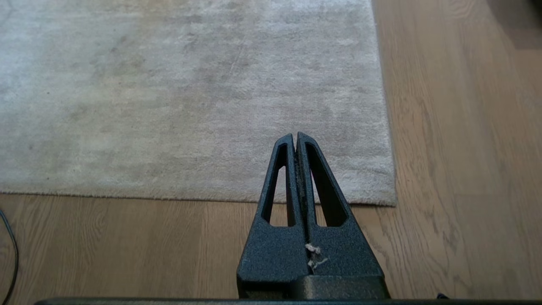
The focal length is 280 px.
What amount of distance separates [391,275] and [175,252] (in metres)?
0.52

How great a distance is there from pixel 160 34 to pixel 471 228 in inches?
43.47

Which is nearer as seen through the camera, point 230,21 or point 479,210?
point 479,210

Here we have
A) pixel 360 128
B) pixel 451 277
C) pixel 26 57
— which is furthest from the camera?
pixel 26 57

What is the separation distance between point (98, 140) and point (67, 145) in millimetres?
92

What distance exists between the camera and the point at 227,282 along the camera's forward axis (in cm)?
63.9

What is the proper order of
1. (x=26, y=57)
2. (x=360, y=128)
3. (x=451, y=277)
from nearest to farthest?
(x=451, y=277) < (x=360, y=128) < (x=26, y=57)

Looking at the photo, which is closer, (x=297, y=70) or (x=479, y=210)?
(x=479, y=210)

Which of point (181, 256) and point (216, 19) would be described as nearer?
point (181, 256)

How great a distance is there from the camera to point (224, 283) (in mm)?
639

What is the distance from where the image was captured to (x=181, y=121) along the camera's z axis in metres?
0.81

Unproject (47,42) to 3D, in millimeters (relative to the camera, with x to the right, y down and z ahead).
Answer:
(-796, -406, 968)

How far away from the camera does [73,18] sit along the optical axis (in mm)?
1014

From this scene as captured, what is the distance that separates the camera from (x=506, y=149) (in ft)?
2.39

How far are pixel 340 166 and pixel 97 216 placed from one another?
0.66m

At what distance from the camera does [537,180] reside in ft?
2.27

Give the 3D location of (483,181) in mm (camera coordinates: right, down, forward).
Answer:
(546, 65, 698)

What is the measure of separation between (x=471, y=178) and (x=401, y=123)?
0.726ft

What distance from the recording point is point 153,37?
95.2 cm

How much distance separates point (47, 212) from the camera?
2.392 ft

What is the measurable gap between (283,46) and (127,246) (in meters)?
0.75

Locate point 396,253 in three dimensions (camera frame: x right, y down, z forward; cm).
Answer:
(29.5, 22.9, 64.3)

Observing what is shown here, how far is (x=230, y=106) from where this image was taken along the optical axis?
82.3 centimetres
